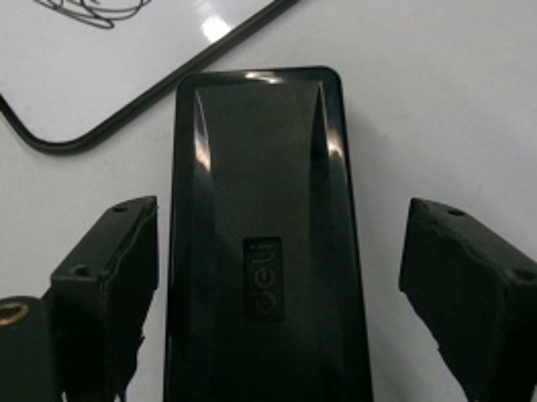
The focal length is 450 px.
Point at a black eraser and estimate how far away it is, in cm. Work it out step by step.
Location: (268, 256)
Endpoints: (172, 253), (356, 253)
Apparent span = 356 - 172 = 184 px
Actual span: about 3.9 cm
Depth = focal length * actual span / apparent span = 450 * 3.9 / 184 = 9.5 cm
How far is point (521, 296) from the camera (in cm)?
6.3
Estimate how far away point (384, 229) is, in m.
0.14
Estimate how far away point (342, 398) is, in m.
0.08
